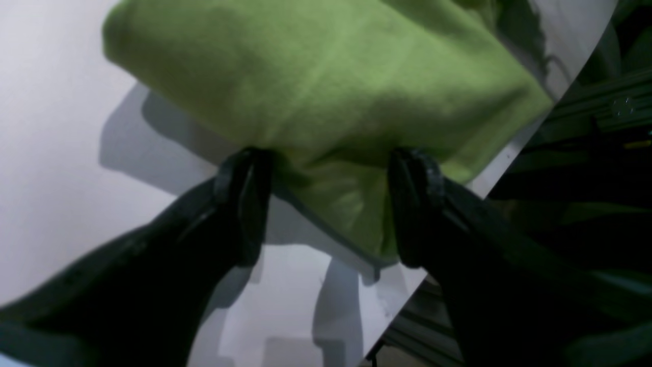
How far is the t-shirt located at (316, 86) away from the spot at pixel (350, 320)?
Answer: 3.9 inches.
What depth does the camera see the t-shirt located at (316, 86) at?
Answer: 3.2 inches.
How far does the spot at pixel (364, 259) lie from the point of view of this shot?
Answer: 5.1 inches.
